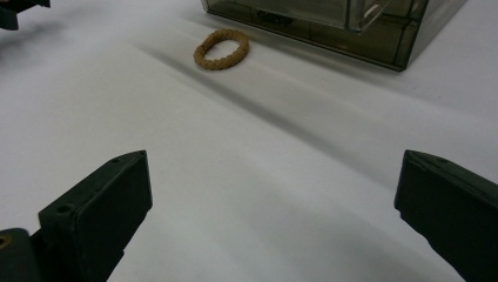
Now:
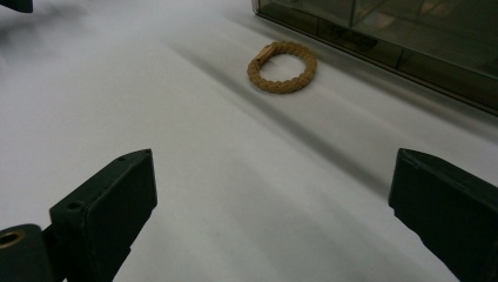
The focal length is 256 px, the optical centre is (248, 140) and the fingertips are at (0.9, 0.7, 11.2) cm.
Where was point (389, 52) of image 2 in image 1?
[302, 27]
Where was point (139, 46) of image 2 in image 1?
[110, 48]
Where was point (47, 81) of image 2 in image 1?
[33, 84]
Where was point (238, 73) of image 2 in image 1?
[188, 58]
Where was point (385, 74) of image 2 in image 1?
[302, 45]
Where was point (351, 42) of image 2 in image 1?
[276, 23]
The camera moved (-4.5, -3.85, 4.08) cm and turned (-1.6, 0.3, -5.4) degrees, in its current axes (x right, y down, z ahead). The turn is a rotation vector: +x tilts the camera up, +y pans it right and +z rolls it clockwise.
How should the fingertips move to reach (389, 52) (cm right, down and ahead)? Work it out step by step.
Same point in image 1: (302, 27)
Lens distortion: small
With the camera's turn undone = (302, 27) rotated by (1.6, -0.3, 5.4) degrees = (312, 24)
Shift in x = 312 − 389 = -77 px
Pixels from centre = 312 − 248 = 64 px
Depth = (focal length × move right − pixels from centre × move ahead) ÷ shift = (256 × (-4.5) − 64 × 4.08) ÷ (-77) = (-1152 − 261.12) ÷ (-77) = -1413.12 ÷ (-77) = 18.4 cm
Right of the camera ≈ 10.3 cm
Down from the camera ≈ -6.4 cm
From the fingertips = (right, down, depth) − fingertips = (10.3, -6.4, 18.4) − (0.9, 0.7, 11.2) = (9.4, -7.1, 7.2) cm
Would closing now pinch that exact spot? no
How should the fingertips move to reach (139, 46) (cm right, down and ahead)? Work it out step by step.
Same point in image 1: (110, 48)
Lens distortion: small
With the camera's turn undone = (110, 48) rotated by (1.6, -0.3, 5.4) degrees = (116, 27)
Shift in x = 116 − 139 = -23 px
Pixels from centre = 116 − 248 = -132 px
Depth = (focal length × move right − pixels from centre × move ahead) ÷ shift = (256 × (-4.5) − (-132) × 4.08) ÷ (-23) = (-1152 − (-538.56)) ÷ (-23) = -613.44 ÷ (-23) = 26.7 cm
Right of the camera ≈ -11.4 cm
Down from the camera ≈ -9.9 cm
From the fingertips = (right, down, depth) − fingertips = (-11.4, -9.9, 26.7) − (0.9, 0.7, 11.2) = (-12.3, -10.6, 15.5) cm
Would closing now pinch that exact spot? no
